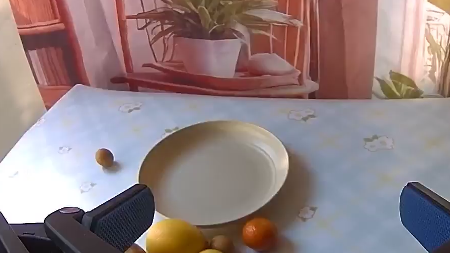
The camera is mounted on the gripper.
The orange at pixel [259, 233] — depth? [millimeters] ~380 millimeters
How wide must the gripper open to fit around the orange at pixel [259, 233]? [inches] ~1.5 inches
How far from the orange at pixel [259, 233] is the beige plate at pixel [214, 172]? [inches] ~5.6 inches
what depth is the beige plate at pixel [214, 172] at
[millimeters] ~499 millimeters
